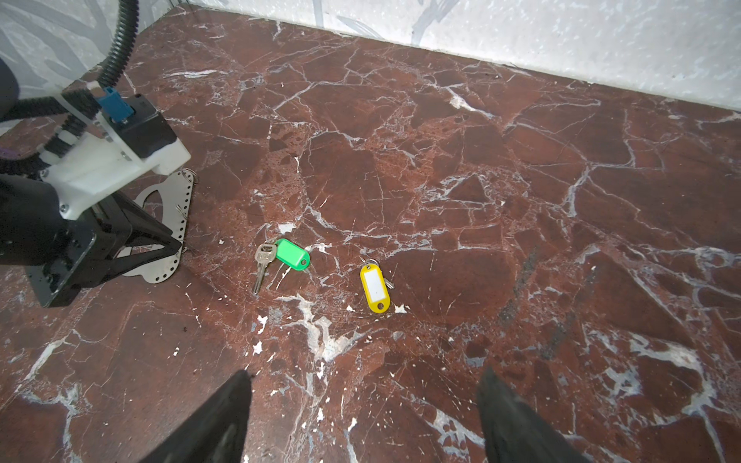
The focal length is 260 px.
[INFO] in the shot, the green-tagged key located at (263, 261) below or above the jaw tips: above
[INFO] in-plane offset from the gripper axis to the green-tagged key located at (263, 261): left by 105 mm, down by 69 mm
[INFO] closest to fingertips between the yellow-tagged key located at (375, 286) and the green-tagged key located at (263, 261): yellow-tagged key
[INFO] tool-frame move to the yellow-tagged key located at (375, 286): right by 17 mm, down by 78 mm, forward by 153 mm
